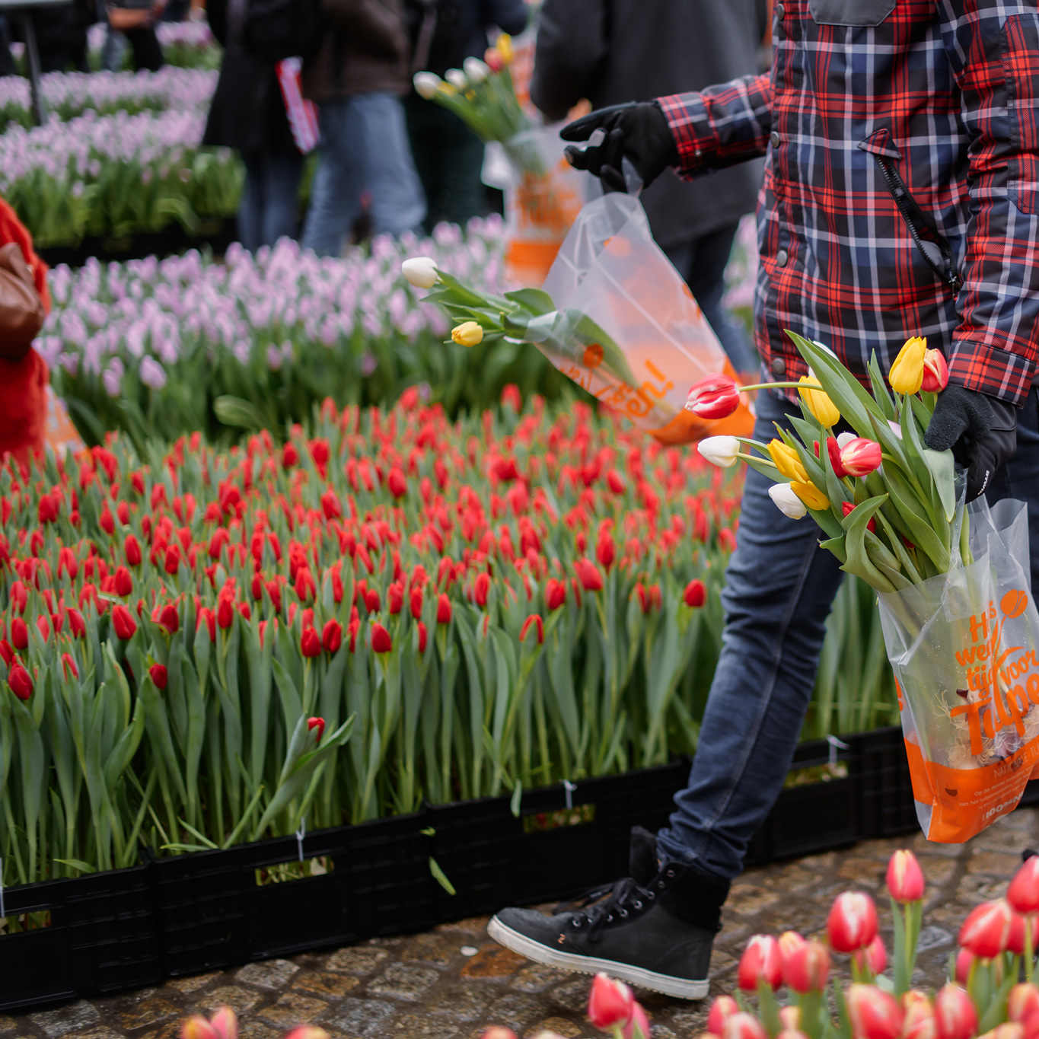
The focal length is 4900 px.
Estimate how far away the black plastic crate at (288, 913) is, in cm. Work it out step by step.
Endpoints: (157, 919), (428, 870)
Actual size ~ 32.3 cm
Size in the image = sqrt((428 - 157)**2 + (919 - 870)**2) = 275 px
Depth = focal length * actual size / size in the image = 4900 * 32.3 / 275 = 575.5 cm
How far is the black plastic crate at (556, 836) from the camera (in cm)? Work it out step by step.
Endpoints: (431, 854), (673, 806)
Actual size ~ 29.5 cm
Size in the image = sqrt((673 - 431)**2 + (854 - 806)**2) = 247 px
Depth = focal length * actual size / size in the image = 4900 * 29.5 / 247 = 585.2 cm
